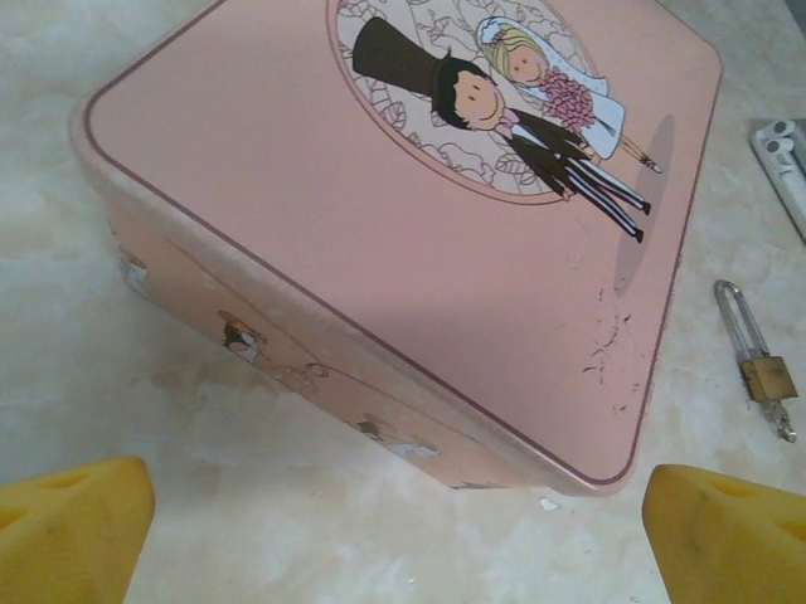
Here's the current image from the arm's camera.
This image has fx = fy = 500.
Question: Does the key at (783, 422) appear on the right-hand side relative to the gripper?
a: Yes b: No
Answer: a

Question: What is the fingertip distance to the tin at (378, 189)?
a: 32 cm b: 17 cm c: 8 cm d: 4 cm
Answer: c

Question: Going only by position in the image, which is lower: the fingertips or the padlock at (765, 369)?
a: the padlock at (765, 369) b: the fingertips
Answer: b

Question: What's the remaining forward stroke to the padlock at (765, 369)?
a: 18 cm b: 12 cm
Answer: a

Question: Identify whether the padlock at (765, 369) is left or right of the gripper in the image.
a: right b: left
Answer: a

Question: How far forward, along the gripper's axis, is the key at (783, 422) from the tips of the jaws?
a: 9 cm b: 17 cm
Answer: b

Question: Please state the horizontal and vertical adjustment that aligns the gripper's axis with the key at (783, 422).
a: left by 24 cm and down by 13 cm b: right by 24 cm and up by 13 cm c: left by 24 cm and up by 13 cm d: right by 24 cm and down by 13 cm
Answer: d

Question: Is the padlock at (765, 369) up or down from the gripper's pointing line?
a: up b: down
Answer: b

